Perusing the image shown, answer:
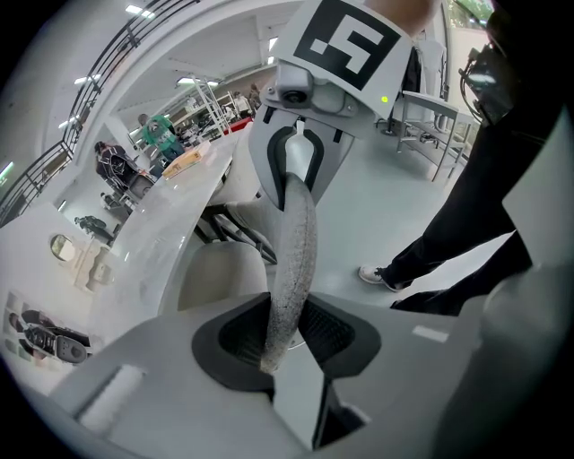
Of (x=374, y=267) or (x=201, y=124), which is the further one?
(x=201, y=124)

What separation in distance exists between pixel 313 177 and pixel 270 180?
4.6 cm

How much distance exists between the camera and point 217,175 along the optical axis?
1.118 ft

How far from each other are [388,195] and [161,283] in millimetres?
1451

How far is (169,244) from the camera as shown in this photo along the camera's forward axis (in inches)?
8.83

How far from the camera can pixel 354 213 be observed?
1004 mm

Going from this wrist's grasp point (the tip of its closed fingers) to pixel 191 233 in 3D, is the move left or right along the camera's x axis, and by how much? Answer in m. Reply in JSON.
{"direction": "left", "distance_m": 0.185}

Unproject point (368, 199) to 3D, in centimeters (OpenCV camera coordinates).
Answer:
(74.7, -24.3, 103.8)

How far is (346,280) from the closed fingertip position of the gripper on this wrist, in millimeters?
821

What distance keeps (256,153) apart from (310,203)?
0.075 m

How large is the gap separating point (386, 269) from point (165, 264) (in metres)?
0.941

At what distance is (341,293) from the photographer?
0.737 m

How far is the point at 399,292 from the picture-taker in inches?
24.04

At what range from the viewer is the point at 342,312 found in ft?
0.225

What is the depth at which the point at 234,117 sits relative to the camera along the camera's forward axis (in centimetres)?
341.3

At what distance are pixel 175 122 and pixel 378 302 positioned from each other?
3801 millimetres

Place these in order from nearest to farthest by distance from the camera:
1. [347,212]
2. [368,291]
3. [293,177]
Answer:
[293,177] → [368,291] → [347,212]

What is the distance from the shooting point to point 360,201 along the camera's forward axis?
1.053 meters

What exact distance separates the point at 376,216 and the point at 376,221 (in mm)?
51

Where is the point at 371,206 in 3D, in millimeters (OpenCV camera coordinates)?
(745, -173, 990)

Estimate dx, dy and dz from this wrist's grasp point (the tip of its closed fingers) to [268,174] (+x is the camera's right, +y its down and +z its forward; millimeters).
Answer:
(-22, -110, 27)

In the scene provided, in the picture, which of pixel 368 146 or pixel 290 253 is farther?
pixel 368 146

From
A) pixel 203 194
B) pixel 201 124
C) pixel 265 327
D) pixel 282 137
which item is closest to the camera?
pixel 265 327

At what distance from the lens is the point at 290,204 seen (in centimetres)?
12.8

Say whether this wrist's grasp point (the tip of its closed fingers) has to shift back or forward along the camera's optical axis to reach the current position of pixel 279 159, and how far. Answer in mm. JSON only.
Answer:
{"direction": "forward", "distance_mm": 25}

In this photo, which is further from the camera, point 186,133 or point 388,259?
point 186,133

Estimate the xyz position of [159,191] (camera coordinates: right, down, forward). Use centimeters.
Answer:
(-55.9, -16.5, 47.7)
